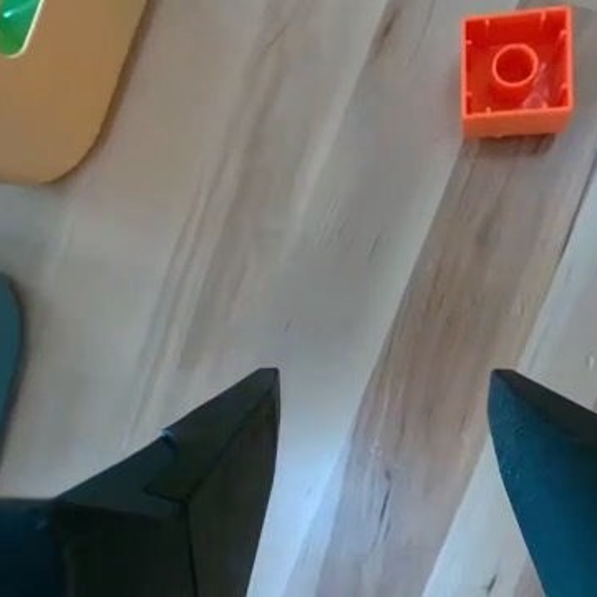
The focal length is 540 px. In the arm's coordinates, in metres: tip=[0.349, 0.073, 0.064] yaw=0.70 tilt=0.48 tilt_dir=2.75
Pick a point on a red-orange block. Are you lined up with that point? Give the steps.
Red-orange block: at (518, 100)
Going straight down, the gripper lands at: (426, 374)
Offset right in the picture ≈ 0.031 m
Offset up in the picture ≈ 0.085 m
Picture right, in the arm's axes = (cos(yaw), sin(yaw)) = (cos(0.70), sin(0.70)) = (0.765, 0.644)
Picture up, in the arm's axes = (-sin(yaw), cos(yaw)) = (-0.644, 0.765)
Move = offset right * picture right + offset up * picture up = 0.031 * (0.765, 0.644) + 0.085 * (-0.644, 0.765) = (-0.031, 0.085) m
Goal = tip + move = (0.349, 0.073) + (-0.031, 0.085) = (0.318, 0.158) m
Distance to move = sqrt((-0.031)^2 + 0.085^2) = 0.090 m
Lined up (within 0.02 m)? 0.090 >= 0.02, so no
